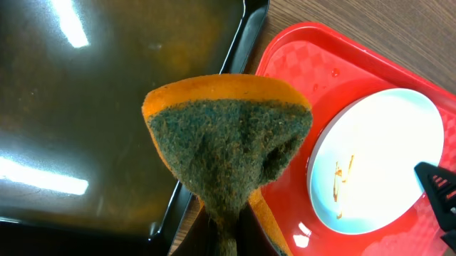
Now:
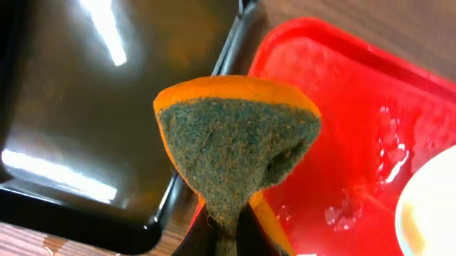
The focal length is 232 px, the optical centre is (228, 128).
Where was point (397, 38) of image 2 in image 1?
[387, 40]
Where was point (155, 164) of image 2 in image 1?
[156, 174]
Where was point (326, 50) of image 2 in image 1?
[324, 53]
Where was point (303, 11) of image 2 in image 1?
[304, 13]
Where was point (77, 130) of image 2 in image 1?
[67, 144]
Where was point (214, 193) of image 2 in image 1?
moved
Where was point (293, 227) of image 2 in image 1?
[290, 222]
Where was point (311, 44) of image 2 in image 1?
[311, 47]
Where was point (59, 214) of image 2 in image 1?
[52, 235]
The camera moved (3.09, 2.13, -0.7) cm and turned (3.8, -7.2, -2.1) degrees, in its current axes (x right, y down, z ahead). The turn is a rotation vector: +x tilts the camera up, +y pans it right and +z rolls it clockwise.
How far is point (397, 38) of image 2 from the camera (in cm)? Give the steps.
In image 1: (387, 40)
Lens distortion: small
With the camera's turn undone = (387, 40) rotated by (-3.8, 7.2, 2.1) degrees = (433, 56)
Shift in x = 433 - 397 = 36 px
Pixels from centre = 433 - 228 = 205 px
Depth = (focal length * move right - pixels from centre * move ahead) / shift = (232 * 3.09 - 205 * (-0.7)) / 36 = (716.88 - (-143.5)) / 36 = 860.38 / 36 = 23.9 cm
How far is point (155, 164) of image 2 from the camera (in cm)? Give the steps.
In image 1: (156, 174)
Lens distortion: small
With the camera's turn undone = (156, 174) rotated by (-3.8, 7.2, 2.1) degrees = (184, 186)
Shift in x = 184 - 155 = 29 px
Pixels from centre = 184 - 228 = -44 px
Depth = (focal length * move right - pixels from centre * move ahead) / shift = (232 * 3.09 - (-44) * (-0.7)) / 29 = (716.88 - 30.8) / 29 = 686.08 / 29 = 23.7 cm
